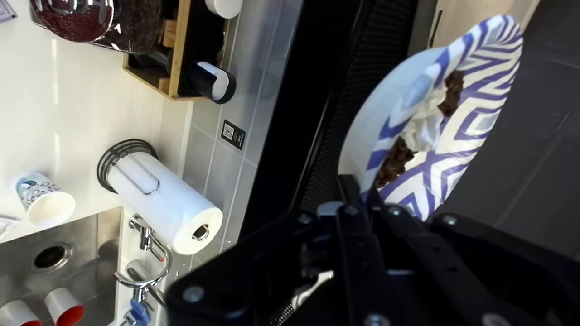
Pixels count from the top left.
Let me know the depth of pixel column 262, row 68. Roughly 28.4 inches
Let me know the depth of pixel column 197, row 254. Roughly 41.4 inches
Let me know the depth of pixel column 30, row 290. Roughly 43.5 inches
